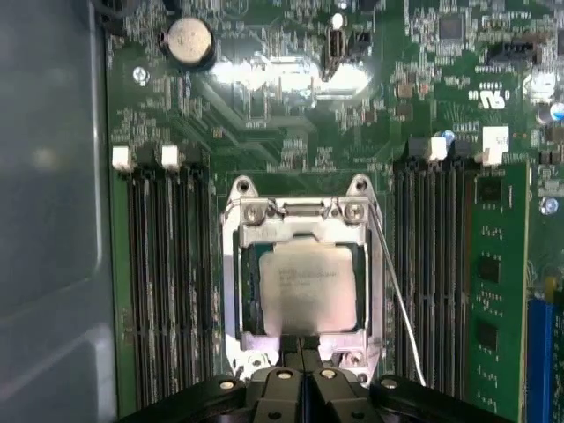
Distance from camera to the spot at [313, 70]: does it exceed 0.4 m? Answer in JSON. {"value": false}
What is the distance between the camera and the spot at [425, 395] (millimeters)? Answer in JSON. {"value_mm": 97}
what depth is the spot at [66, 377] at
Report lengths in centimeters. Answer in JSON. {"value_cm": 13}
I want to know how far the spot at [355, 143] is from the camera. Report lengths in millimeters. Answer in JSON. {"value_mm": 165}
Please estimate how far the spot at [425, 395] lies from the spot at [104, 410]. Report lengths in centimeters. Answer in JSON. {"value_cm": 15}
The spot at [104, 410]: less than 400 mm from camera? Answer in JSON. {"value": true}
